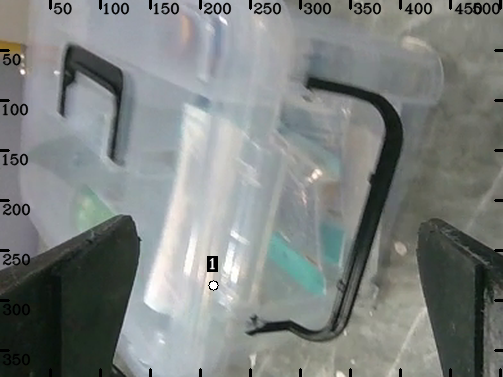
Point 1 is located 4.7cm from the end effector's fingertips.
